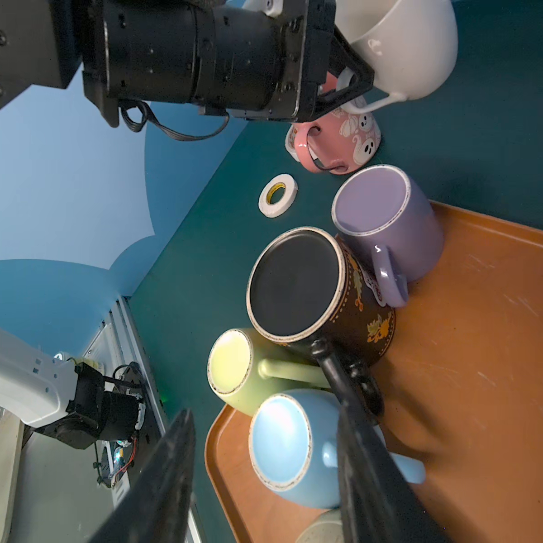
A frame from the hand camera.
Q1. How far do I need to slide sideways to line up with the white mug at pixel 400,46 (centimetres)?
A1. right: 11

Q2. Looking at this photo, what's the depth of the white mug at pixel 400,46 (centimetres)? Leave out the unit.
A2. 23

Q3. Camera frame question: should the TCP go up or down to point at the white mug at pixel 400,46?
A3. up

